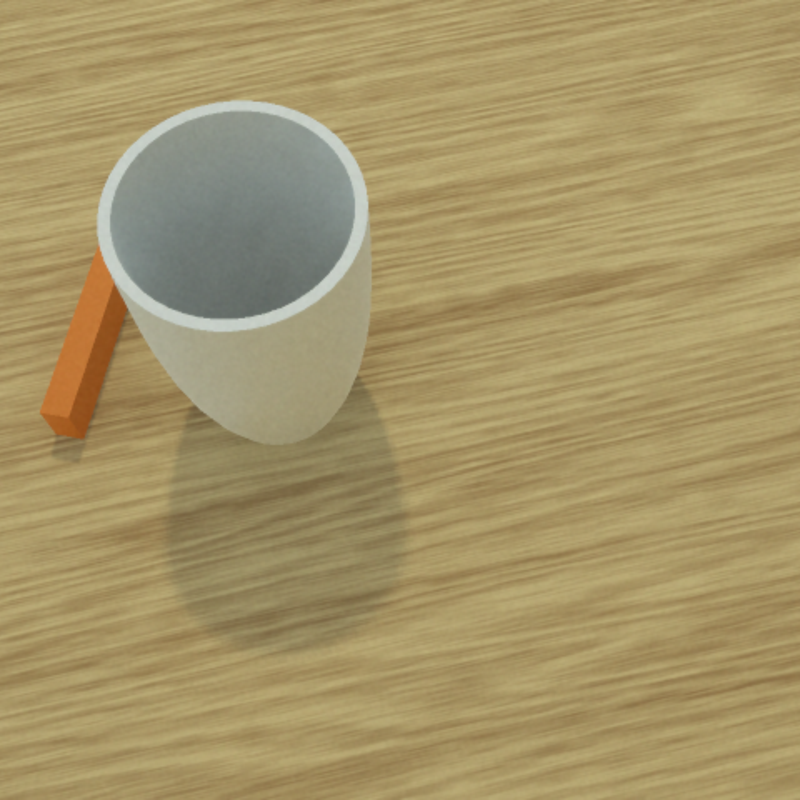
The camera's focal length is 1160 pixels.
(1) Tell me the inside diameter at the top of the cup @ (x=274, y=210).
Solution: About 2.5 inches
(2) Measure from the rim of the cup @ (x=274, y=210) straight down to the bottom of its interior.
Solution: About 3.9 inches
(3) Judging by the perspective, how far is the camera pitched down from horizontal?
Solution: About 66 deg
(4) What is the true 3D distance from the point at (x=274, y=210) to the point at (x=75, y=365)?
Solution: About 3.4 inches
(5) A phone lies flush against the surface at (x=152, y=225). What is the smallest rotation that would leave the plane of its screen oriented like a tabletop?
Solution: About 88 deg
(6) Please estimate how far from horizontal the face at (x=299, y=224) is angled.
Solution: About 86 deg
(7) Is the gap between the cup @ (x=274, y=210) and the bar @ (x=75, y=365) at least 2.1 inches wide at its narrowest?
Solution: Nope
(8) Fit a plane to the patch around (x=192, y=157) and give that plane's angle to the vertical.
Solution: About 1 deg
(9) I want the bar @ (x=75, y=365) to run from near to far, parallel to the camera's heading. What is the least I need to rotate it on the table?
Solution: About 13 deg
